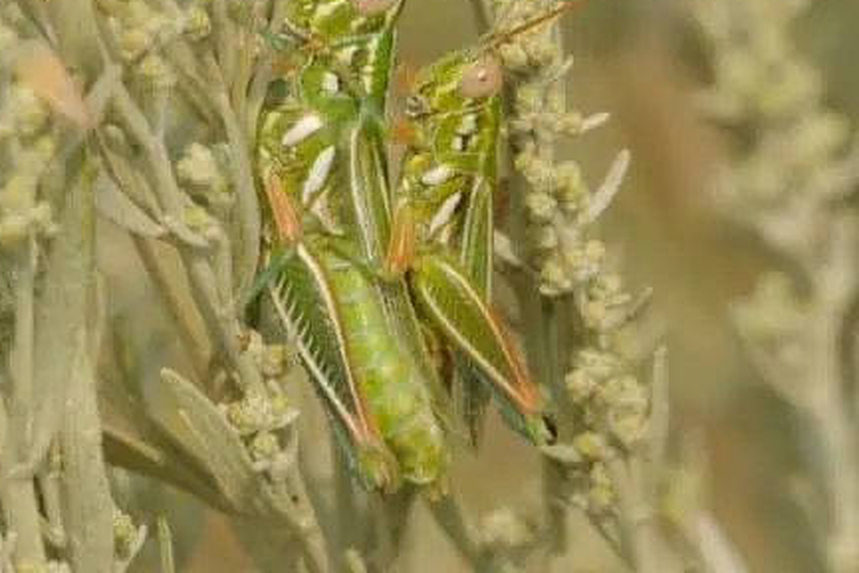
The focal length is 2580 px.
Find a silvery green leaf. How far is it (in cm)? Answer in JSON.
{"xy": [66, 310], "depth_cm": 12.3}
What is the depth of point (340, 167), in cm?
15.9
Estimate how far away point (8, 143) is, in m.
0.119
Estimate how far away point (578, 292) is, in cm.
13.5
